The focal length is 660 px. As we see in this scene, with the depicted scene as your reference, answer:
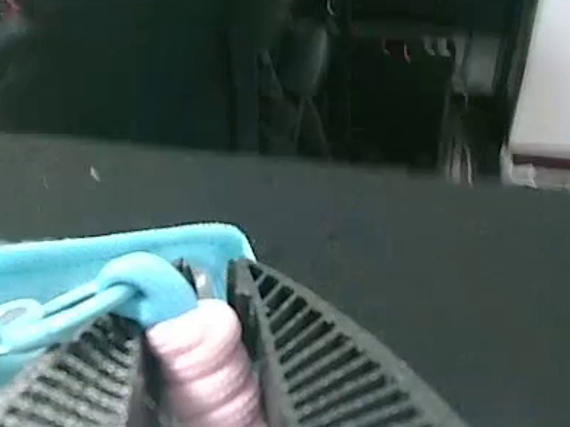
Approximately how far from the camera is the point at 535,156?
164.5cm

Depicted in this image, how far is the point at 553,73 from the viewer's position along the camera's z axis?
1.519 meters

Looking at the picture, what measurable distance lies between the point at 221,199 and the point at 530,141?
134.9cm

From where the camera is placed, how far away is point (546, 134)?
161.6cm

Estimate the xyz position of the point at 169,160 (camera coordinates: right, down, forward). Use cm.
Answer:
(-8.8, -4.0, 49.5)

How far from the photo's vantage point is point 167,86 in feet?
2.386

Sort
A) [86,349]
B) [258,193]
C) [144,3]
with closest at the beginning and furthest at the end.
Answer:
1. [86,349]
2. [258,193]
3. [144,3]

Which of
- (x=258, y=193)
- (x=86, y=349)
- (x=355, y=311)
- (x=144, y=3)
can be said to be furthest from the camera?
(x=144, y=3)

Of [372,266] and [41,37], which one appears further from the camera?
[41,37]

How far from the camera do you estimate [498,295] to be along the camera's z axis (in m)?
0.373

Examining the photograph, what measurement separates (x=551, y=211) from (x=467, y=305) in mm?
105

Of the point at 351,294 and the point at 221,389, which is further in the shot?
the point at 351,294

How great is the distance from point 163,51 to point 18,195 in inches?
11.27

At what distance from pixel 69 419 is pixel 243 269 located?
0.163 ft

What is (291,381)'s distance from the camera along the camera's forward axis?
101 millimetres

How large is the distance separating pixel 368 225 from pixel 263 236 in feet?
0.220

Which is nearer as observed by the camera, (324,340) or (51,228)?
(324,340)

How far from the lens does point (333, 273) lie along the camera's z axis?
391 millimetres

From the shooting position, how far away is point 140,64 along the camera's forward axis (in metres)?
0.708

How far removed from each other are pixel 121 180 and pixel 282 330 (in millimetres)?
386

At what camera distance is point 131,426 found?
0.094 m

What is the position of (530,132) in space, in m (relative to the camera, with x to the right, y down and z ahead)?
(0.595, -0.197, 1.620)

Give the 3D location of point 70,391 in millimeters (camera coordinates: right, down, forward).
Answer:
(-31, 25, 95)
